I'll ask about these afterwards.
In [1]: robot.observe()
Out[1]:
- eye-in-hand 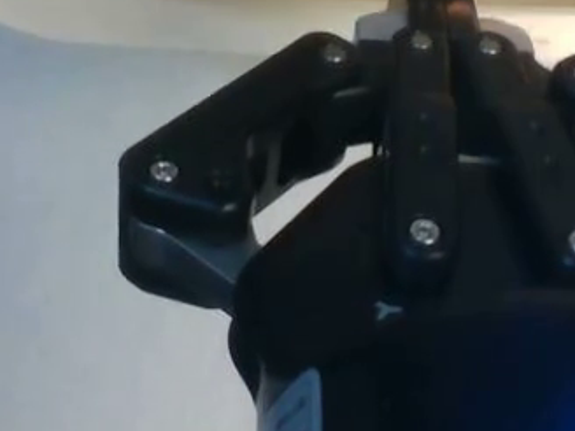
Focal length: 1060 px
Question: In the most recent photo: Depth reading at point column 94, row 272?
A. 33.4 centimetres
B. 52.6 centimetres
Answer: B

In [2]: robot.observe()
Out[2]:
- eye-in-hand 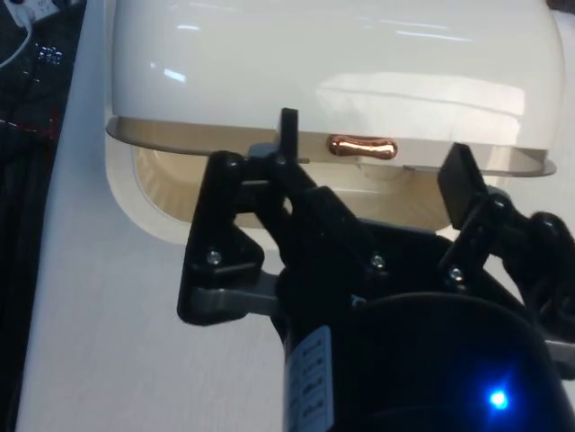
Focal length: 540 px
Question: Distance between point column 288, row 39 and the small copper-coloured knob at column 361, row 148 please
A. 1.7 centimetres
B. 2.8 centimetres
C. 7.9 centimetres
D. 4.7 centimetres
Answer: C

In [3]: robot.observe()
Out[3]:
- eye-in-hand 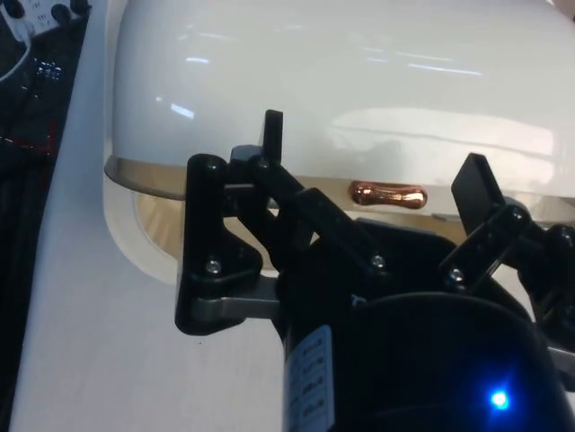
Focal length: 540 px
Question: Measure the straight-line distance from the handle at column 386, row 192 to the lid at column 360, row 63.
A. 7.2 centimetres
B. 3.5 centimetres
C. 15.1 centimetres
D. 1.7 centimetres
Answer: A

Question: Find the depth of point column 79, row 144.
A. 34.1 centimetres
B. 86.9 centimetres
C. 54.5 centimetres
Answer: C

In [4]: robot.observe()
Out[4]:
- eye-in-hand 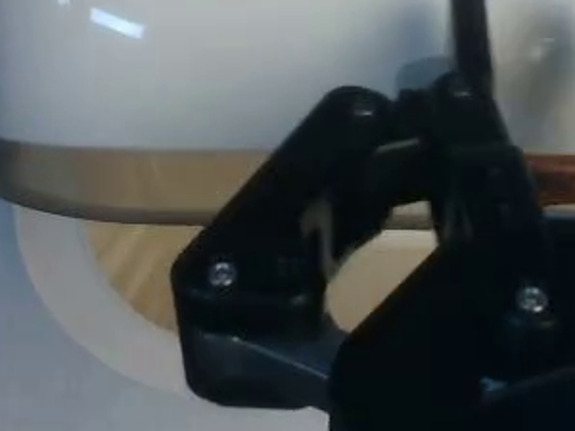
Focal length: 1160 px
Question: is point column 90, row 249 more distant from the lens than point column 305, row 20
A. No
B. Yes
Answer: B

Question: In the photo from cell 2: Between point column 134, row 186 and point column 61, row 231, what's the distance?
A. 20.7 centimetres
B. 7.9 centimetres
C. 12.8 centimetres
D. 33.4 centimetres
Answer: A

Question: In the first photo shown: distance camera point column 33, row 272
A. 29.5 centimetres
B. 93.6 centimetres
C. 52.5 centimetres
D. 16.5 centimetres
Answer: C

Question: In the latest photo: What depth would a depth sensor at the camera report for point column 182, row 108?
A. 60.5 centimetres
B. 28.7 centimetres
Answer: B

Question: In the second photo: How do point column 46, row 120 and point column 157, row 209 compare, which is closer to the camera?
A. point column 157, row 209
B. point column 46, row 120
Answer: A

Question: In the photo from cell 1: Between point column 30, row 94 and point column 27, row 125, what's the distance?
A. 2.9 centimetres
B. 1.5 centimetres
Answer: B

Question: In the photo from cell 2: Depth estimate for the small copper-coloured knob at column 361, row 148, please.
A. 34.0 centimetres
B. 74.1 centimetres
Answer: A

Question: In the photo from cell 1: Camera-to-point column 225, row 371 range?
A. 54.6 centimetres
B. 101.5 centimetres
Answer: A

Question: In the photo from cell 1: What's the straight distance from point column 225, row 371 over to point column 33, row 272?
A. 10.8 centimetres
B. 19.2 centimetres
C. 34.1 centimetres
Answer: A

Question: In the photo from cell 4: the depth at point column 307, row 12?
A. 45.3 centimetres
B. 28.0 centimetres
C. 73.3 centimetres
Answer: B

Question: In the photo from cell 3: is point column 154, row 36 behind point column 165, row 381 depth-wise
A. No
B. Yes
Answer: A

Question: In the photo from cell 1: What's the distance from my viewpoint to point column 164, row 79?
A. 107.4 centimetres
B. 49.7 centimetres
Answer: B

